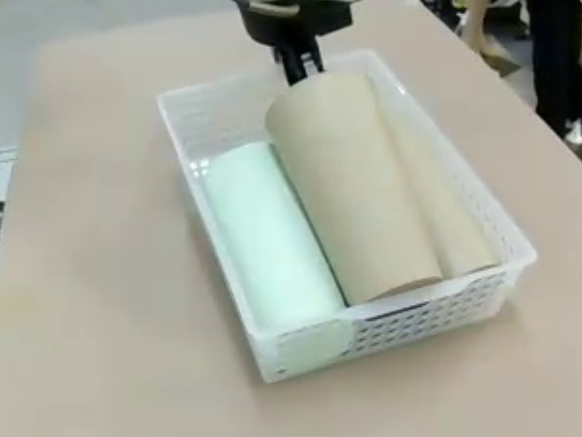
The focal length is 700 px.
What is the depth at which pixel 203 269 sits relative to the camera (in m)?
0.579

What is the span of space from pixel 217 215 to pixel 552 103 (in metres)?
1.860

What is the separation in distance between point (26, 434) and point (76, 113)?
46.2 cm

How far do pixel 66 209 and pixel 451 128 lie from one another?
0.406 m

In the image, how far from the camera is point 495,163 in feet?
2.242

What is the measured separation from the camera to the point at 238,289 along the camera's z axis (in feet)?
1.540

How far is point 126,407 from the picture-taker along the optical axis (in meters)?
0.471

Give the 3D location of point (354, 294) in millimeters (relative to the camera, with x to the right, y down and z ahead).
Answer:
(42, 49, 453)

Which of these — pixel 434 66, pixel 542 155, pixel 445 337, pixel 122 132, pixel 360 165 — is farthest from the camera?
pixel 434 66

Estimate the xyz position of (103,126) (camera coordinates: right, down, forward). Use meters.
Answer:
(-0.212, -0.106, 0.776)

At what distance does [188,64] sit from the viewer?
0.888m

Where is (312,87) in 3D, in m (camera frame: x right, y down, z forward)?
(0.015, -0.090, 0.477)

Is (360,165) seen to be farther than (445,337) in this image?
No

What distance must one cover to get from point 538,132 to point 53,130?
0.547 metres

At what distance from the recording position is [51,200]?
0.670 meters

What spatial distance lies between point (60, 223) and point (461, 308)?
37.6 cm

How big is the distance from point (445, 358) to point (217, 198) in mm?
204

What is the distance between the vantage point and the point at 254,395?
0.476m

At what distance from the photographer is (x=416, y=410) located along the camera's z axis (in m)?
0.459

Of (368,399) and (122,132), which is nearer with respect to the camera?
(368,399)

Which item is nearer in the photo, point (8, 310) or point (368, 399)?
point (368, 399)

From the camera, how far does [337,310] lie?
1.489 feet

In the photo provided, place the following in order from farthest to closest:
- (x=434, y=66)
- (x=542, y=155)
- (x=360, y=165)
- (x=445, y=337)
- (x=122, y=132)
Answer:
(x=434, y=66) → (x=122, y=132) → (x=542, y=155) → (x=445, y=337) → (x=360, y=165)
